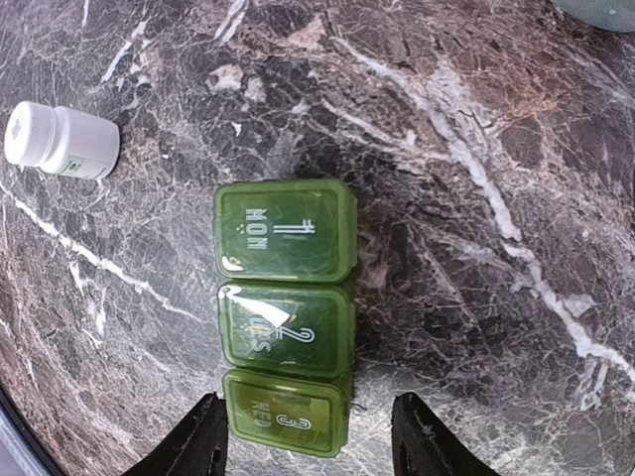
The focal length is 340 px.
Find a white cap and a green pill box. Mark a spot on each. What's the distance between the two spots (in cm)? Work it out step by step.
White cap: pixel (30, 134), depth ≈ 9.3 cm
Green pill box: pixel (290, 230), depth ≈ 9.2 cm
Gap across the image ≈ 10.5 cm
Depth gap = 9.3 - 9.2 = 0.1 cm
Distance = √(gap across the image² + depth gap²) = √(10.5² + 0.1²) = 10.5 cm
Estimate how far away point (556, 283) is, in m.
0.09
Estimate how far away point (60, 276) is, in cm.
16.1
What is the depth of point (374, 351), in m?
0.11
